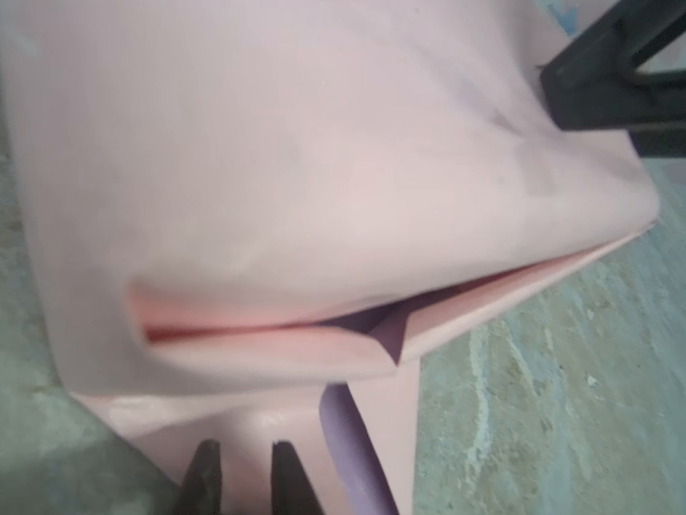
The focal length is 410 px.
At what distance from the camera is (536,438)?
0.623 feet

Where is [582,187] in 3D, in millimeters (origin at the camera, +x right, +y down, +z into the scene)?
(48, -14, 99)

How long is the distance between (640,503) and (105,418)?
0.760 feet

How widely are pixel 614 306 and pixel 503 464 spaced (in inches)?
6.33

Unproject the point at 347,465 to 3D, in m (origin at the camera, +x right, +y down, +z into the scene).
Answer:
(0.000, 0.051, 0.115)

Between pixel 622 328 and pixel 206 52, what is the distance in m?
0.297

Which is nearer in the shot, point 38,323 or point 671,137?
point 38,323

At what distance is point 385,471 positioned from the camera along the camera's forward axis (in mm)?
129

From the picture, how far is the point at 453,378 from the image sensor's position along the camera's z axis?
0.172 meters

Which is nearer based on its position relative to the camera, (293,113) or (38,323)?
(293,113)

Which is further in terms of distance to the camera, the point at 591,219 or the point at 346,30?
the point at 591,219

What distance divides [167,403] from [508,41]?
11.4cm

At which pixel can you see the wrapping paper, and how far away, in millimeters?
(244, 105), 52 millimeters

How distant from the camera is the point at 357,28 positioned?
0.071m

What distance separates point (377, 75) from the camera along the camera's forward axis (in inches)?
2.71

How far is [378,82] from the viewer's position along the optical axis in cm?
6.8

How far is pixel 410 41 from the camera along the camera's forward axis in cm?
7.9

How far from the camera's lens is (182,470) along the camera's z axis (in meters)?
0.091
